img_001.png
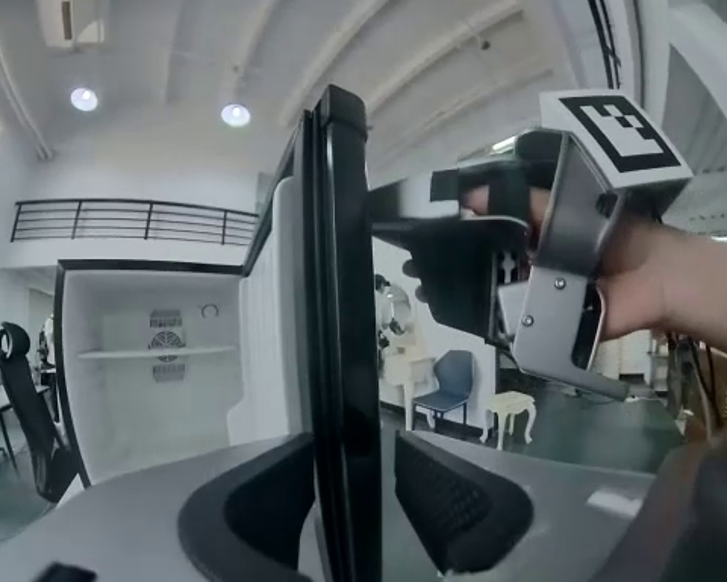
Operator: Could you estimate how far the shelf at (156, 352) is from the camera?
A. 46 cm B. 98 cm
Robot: A
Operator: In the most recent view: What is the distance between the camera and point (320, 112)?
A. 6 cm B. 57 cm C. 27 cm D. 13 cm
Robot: D
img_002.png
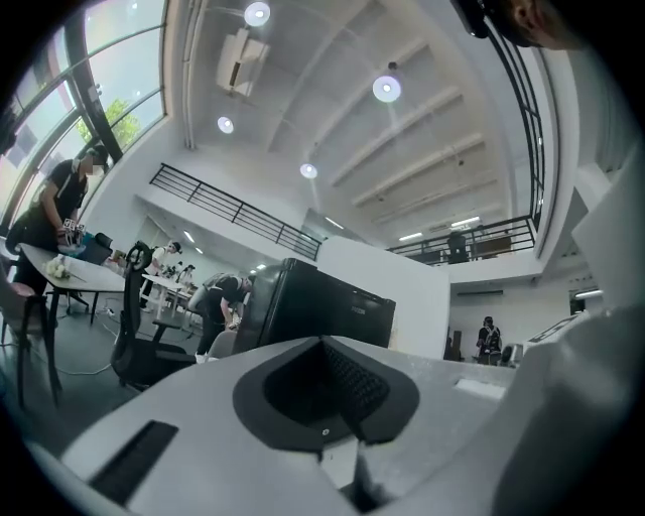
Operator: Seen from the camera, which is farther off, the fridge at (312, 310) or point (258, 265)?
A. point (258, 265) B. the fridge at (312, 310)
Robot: A
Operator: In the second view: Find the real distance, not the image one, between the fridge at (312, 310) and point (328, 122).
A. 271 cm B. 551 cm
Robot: B
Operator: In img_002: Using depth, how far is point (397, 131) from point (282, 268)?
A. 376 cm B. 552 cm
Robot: B
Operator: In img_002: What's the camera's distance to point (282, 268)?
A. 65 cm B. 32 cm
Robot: B
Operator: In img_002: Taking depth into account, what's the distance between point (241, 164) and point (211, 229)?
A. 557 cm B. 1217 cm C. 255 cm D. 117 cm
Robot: C
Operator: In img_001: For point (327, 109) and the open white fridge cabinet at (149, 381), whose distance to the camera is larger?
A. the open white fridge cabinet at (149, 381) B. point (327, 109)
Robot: A
